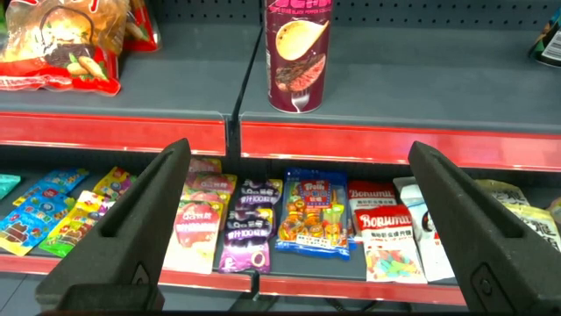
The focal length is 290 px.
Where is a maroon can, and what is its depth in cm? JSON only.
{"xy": [296, 17], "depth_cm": 25.2}
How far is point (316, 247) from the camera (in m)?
0.609
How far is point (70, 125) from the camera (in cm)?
32.9
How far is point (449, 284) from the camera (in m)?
0.594
